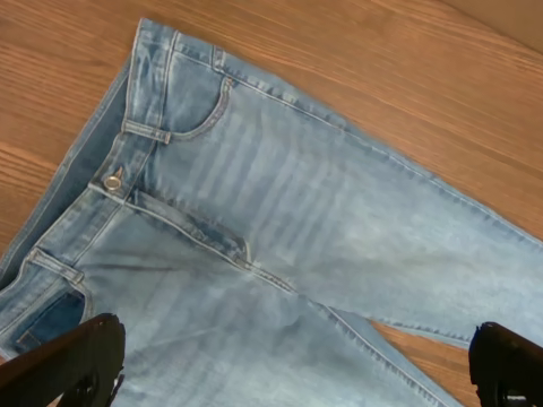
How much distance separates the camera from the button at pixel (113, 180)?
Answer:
0.411 metres
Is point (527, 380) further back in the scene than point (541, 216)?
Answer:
no
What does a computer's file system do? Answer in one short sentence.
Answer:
It organises how files are stored and found on a storage device.
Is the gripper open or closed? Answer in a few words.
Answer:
It is open.
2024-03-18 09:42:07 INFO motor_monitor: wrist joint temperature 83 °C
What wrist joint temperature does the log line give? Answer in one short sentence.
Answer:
The log line gives a wrist joint temperature of 83 °C.
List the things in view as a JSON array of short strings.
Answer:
["light blue jeans", "wooden surface", "two black gripper fingers"]
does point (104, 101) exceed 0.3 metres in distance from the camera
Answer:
yes
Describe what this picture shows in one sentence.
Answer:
A pair of light blue denim jeans lies on a brown wood-grain surface, with the black fingers of a gripper visible at the lower corners.
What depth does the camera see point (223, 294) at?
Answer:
0.419 metres
